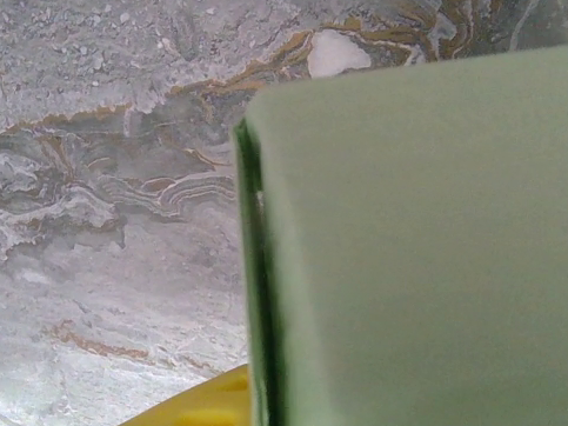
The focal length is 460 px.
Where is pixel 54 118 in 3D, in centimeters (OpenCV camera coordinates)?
(-10.3, -4.3, 20.4)

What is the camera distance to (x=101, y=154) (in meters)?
0.205

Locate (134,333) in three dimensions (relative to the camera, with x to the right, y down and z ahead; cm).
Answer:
(-8.2, 6.6, 24.9)

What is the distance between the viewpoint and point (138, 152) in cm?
20.0

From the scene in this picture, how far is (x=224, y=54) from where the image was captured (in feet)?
0.564

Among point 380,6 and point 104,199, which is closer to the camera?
point 380,6

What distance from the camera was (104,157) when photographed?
8.10 inches

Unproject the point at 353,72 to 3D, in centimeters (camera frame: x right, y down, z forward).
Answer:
(2.4, -4.9, 16.2)

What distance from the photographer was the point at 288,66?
0.549 ft

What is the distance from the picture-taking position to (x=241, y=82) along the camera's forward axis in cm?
17.4

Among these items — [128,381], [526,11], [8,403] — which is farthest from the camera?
[8,403]

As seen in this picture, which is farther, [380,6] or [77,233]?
[77,233]

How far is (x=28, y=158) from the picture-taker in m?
0.218

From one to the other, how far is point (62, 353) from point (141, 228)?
0.117 meters

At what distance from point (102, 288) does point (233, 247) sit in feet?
0.277

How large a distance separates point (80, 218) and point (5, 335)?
4.76 inches

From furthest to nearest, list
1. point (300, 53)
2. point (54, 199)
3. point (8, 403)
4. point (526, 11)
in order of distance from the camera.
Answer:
point (8, 403) → point (54, 199) → point (300, 53) → point (526, 11)

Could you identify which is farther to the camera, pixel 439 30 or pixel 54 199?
pixel 54 199

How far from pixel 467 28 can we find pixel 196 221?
130 mm

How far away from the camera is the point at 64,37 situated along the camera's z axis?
0.186 meters

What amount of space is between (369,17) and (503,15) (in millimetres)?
41

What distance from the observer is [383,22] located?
0.502 ft
